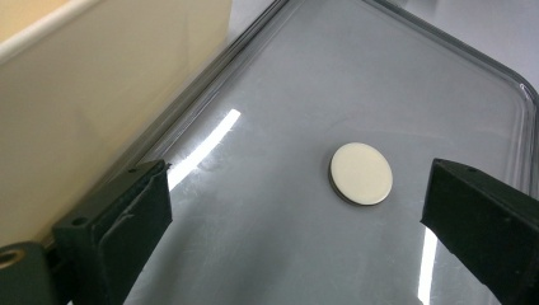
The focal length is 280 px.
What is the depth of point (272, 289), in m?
0.12
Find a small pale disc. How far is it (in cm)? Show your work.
Pixel: (359, 173)
Edges: (360, 142), (360, 205)
Size in pixels = 205 - 142 = 63 px
Physical size ≈ 3.5 cm
Depth = focal length · physical size / size in pixels = 280 · 3.5 / 63 = 15.6 cm
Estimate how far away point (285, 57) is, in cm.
17.6
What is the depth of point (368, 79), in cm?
18.3
